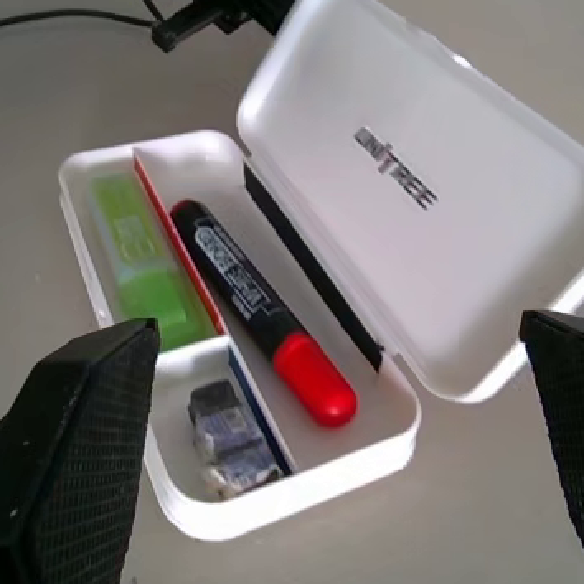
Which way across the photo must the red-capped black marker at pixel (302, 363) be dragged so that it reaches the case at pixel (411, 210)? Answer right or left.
Right.

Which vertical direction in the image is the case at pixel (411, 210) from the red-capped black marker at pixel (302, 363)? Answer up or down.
Up.

